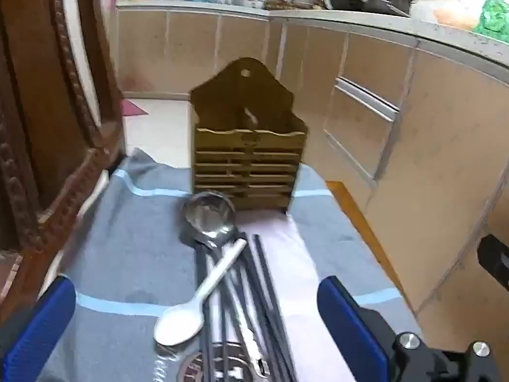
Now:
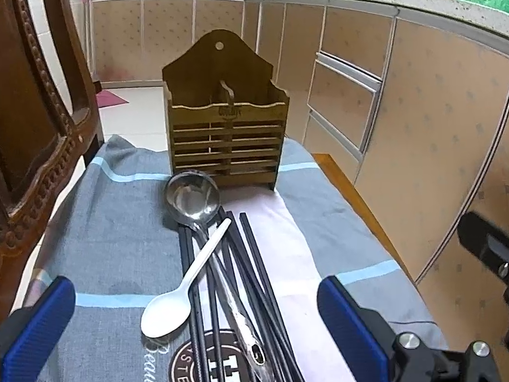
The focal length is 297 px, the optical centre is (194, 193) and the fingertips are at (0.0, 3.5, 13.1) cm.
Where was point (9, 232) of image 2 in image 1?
[38, 237]
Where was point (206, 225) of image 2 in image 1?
[221, 244]
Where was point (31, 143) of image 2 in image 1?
[61, 153]
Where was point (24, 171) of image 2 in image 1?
[54, 179]
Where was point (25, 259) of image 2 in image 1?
[49, 263]
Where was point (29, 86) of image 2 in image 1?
[61, 92]
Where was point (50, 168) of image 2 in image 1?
[77, 179]
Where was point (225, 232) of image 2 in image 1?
[239, 251]
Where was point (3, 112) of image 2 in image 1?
[37, 117]
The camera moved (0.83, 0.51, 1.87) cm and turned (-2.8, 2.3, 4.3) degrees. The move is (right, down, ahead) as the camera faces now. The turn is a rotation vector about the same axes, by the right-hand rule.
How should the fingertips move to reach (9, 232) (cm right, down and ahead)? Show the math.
Same point in image 1: (38, 237)
Lens distortion: too large to triangulate
Estimated depth ≈ 19.7 cm
Right of the camera ≈ -14.4 cm
Down from the camera ≈ 3.0 cm
Offset = (right, down, depth) - fingertips = (-14.4, 3.0, 19.7) - (0.0, 3.5, 13.1) = (-14.4, -0.5, 6.6) cm
Would the fingertips close on that exact spot? no
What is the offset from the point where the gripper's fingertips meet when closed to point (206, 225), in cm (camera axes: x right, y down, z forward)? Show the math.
Same point in image 1: (221, 244)
Lens distortion: small
Without the rotation = (221, 244) rotated by (2.8, -2.3, -4.3) degrees = (212, 227)
Parallax in x = 212 - 206 = 6 px, too small to triangulate
Estimated depth ≈ 34.3 cm
Right of the camera = (x - centre x) · depth / focal length = (206 - 194) · 34.3 / 297 = 1.4 cm
Down from the camera = (y - centre y) · depth / focal length = (225 - 193) · 34.3 / 297 = 3.7 cm
Offset = (right, down, depth) - fingertips = (1.4, 3.7, 34.3) - (0.0, 3.5, 13.1) = (1.4, 0.2, 21.2) cm
Would the fingertips close on that exact spot? no
